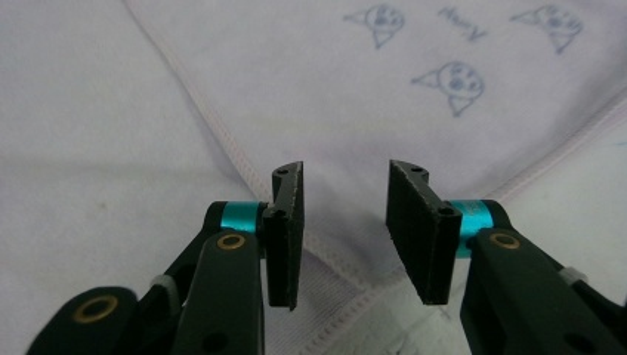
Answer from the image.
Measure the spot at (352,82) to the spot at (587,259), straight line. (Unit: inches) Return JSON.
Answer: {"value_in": 4.6}
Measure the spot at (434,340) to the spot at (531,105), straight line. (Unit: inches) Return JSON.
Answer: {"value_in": 4.3}
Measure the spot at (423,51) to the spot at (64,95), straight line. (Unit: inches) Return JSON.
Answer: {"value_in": 7.5}
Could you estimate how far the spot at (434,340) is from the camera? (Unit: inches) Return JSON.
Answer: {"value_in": 4.2}
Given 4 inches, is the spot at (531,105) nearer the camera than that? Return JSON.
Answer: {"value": false}
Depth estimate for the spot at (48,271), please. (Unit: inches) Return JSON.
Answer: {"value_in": 5.2}
